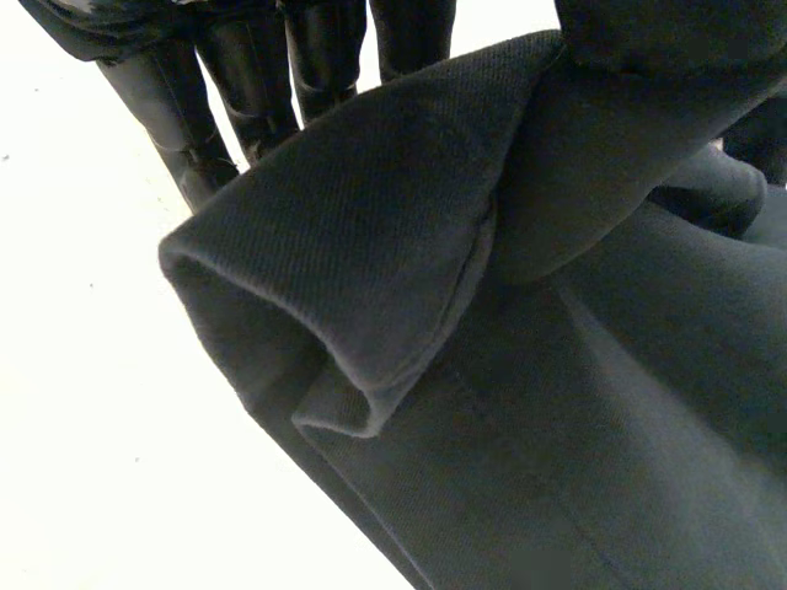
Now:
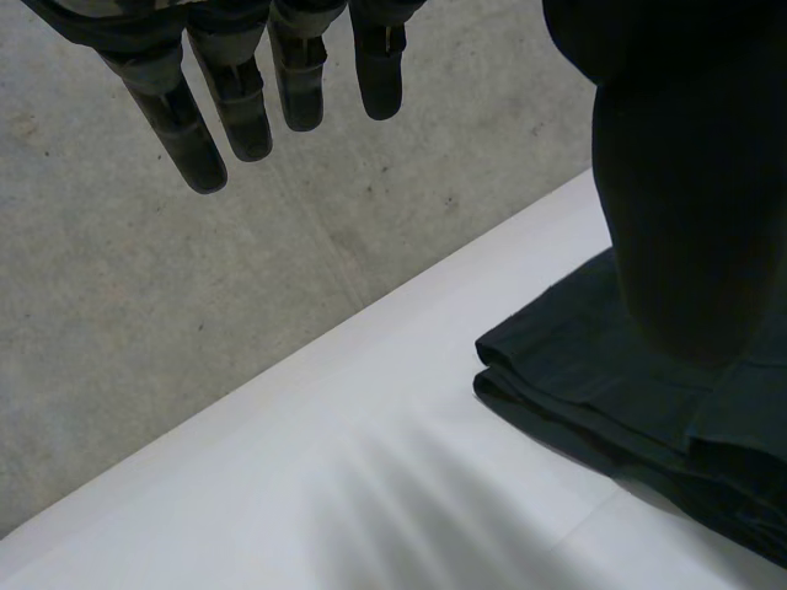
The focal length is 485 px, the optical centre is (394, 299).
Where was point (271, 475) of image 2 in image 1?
out of view
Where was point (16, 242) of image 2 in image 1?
out of view
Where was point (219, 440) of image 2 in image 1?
out of view
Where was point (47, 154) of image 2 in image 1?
out of view
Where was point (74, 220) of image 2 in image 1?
out of view
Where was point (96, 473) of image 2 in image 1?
out of view
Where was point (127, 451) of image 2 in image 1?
out of view
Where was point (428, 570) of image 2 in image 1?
out of view
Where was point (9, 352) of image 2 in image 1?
out of view
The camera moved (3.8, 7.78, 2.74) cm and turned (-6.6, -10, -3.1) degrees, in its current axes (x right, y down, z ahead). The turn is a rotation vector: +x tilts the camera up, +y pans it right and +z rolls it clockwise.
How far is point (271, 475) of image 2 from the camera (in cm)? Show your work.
Match in image 1: out of view, so can't triangulate
Depth ≈ 46.2 cm
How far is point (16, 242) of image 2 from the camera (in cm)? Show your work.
Match in image 1: out of view, so can't triangulate
Depth ≈ 57.1 cm
